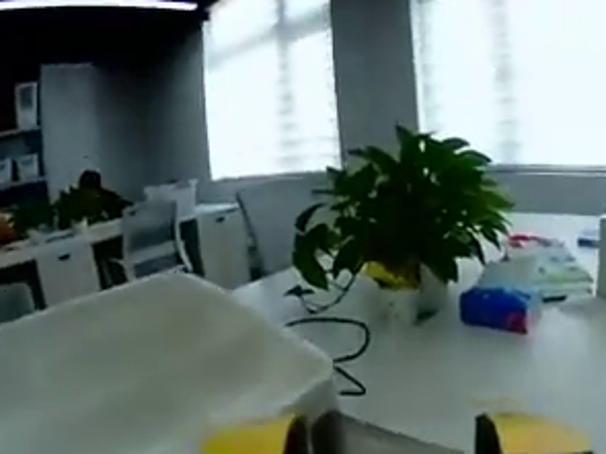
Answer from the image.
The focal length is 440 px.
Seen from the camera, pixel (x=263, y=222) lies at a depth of 136 cm.
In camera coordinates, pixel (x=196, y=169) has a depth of 441 cm.
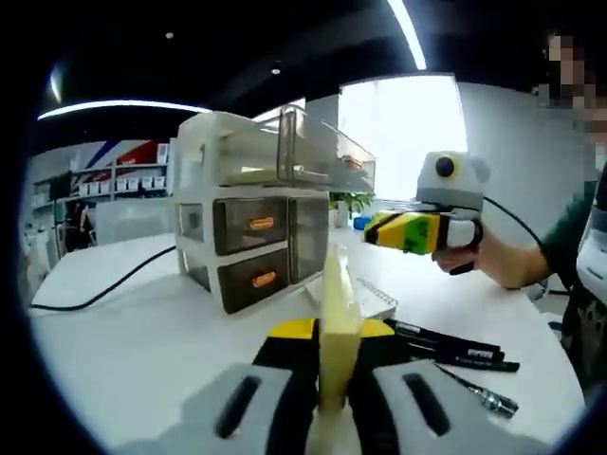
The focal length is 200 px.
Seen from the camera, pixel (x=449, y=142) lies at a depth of 181 cm.
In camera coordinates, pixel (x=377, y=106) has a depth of 217 cm.
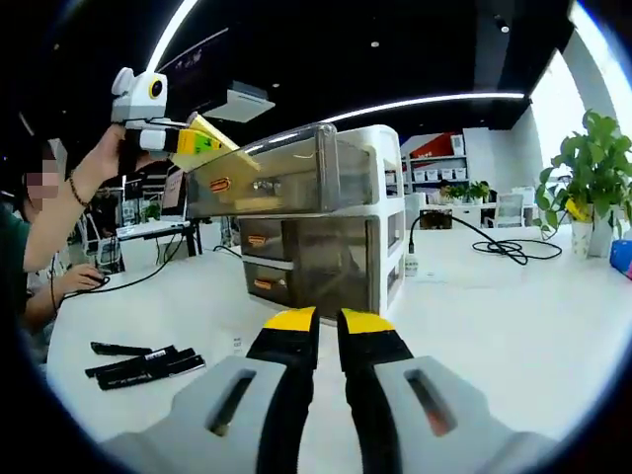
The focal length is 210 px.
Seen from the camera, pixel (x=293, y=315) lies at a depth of 9 cm.
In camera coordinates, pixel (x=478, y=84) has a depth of 213 cm.
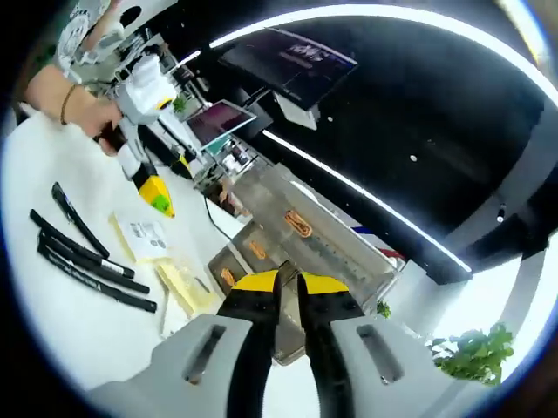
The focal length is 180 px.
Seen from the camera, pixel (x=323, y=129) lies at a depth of 346 cm.
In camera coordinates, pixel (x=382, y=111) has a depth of 207 cm.
